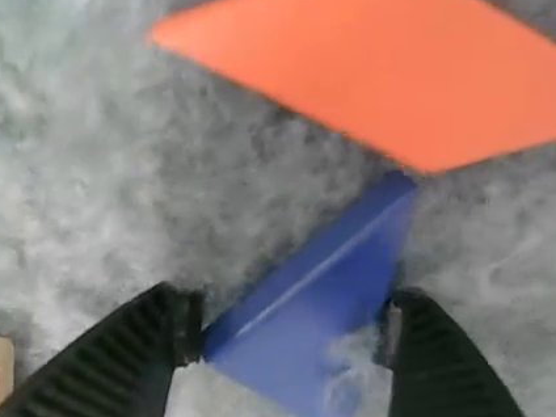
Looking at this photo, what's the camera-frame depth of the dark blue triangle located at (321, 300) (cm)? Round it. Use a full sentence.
From the viewpoint of this photo, the dark blue triangle located at (321, 300) is 11 cm away.
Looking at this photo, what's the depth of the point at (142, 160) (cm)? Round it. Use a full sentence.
From the viewpoint of this photo, the point at (142, 160) is 10 cm away.
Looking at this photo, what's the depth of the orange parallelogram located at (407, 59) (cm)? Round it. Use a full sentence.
From the viewpoint of this photo, the orange parallelogram located at (407, 59) is 8 cm away.
